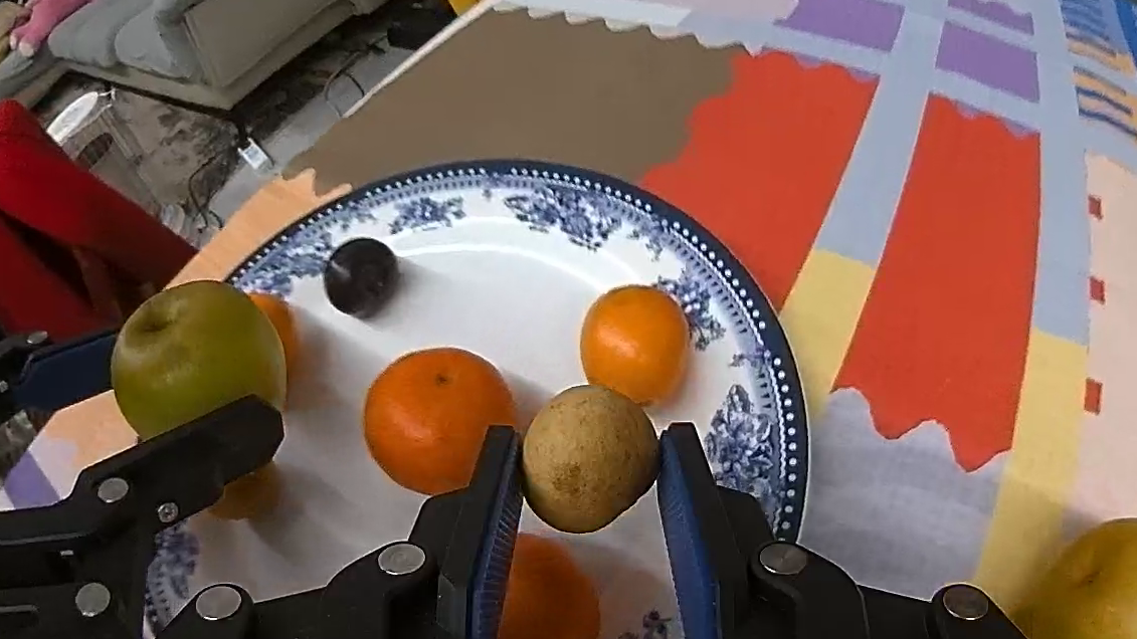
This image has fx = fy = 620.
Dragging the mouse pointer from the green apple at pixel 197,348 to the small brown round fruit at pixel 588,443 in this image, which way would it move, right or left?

Right.

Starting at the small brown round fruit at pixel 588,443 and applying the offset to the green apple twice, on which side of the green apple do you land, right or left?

Left.

